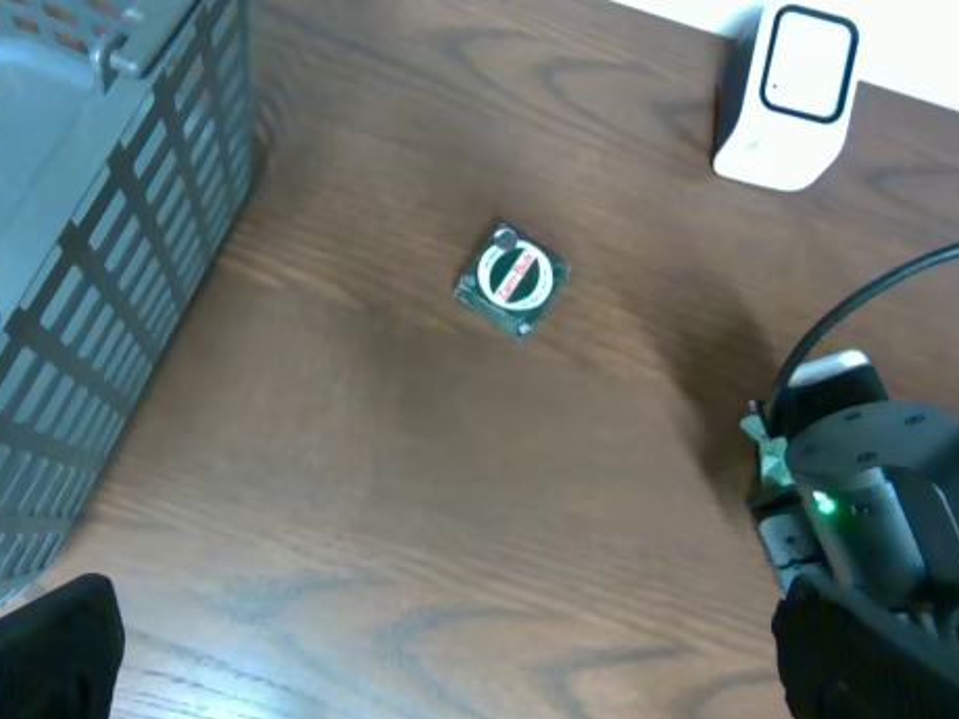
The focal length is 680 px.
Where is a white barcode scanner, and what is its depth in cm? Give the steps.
Location: (793, 71)
Edge pixels: (722, 82), (848, 111)
Apparent size = sqrt((848 - 722)^2 + (111 - 82)^2) = 129 px
True size: about 10.1 cm
Distance from the camera = focal length * true size / apparent size = 680 * 10.1 / 129 = 53.2 cm
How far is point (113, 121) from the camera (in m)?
0.22
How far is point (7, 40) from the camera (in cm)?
47.7
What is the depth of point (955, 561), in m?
0.23
